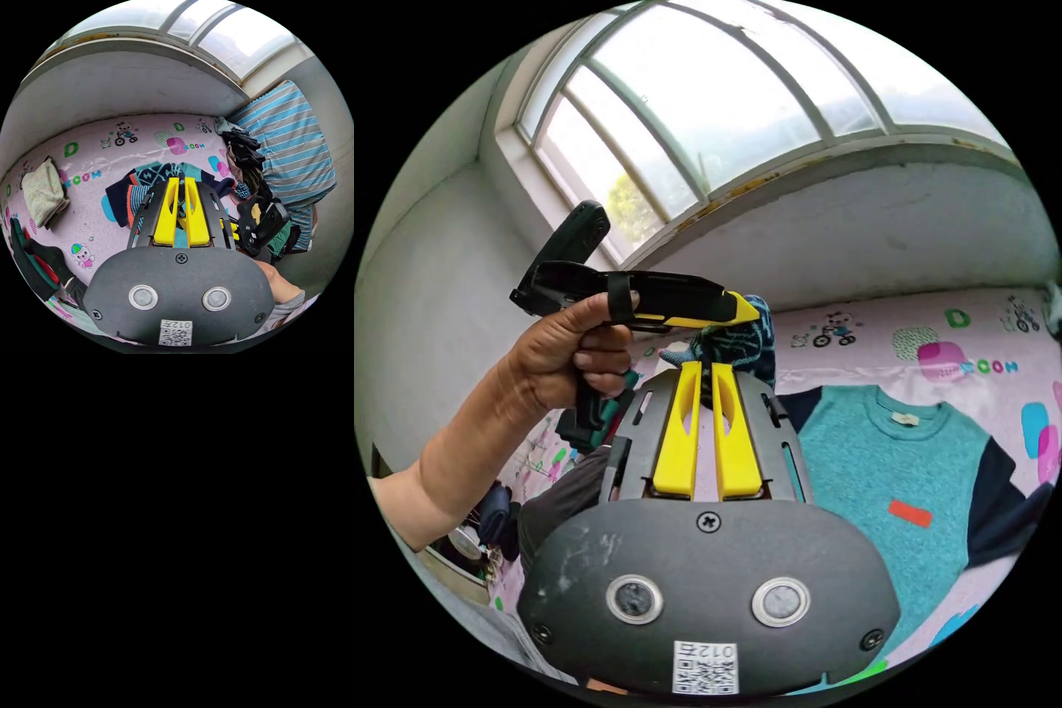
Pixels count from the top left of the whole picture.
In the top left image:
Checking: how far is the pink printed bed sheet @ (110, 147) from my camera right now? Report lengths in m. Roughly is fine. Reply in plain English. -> The z-distance from the camera to the pink printed bed sheet @ (110, 147) is 0.48 metres.
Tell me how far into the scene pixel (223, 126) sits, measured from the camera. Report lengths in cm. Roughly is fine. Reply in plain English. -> From the viewpoint of this photo, pixel (223, 126) is 96 centimetres away.
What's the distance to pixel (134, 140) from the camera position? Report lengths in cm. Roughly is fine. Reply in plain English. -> Pixel (134, 140) has a depth from the camera of 56 centimetres.
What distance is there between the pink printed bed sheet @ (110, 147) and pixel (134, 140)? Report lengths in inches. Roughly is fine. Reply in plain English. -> The 3D distance between the pink printed bed sheet @ (110, 147) and pixel (134, 140) comes to 6 inches.
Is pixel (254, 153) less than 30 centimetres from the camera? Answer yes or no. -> No.
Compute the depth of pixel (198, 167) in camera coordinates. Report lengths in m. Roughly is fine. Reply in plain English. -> From where the picture was taken, pixel (198, 167) is about 0.71 metres away.
